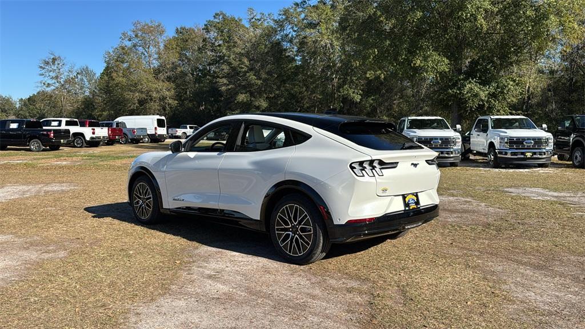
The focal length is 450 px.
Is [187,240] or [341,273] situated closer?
[341,273]

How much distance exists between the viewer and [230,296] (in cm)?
404

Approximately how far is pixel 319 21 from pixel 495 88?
24.8 meters

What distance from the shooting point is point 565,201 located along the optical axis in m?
9.01

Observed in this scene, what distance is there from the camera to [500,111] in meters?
25.0

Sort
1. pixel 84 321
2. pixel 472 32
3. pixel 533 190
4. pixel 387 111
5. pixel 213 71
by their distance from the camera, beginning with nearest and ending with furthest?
1. pixel 84 321
2. pixel 533 190
3. pixel 472 32
4. pixel 387 111
5. pixel 213 71

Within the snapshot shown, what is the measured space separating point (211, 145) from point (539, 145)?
1404cm

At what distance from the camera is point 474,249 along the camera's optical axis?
5562 mm

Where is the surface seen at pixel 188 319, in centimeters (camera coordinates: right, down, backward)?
(-82, 122, -354)

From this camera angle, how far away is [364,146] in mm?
4750

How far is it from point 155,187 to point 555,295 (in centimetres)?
511

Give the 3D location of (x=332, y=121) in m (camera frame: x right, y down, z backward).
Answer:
(0.45, -0.48, -5.06)

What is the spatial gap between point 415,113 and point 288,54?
1681 centimetres

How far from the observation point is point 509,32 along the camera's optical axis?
22906 millimetres

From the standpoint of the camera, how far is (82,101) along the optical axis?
7750 centimetres

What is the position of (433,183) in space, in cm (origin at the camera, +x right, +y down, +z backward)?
(167, 23, -533)

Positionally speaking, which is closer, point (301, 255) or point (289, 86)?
point (301, 255)

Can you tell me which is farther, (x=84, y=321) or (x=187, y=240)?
(x=187, y=240)

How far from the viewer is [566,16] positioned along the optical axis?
2233 centimetres

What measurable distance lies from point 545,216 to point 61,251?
7.35m

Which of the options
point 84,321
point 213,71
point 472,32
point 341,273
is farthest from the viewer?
point 213,71

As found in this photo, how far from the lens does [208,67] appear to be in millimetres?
70562

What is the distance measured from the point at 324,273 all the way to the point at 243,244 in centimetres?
147
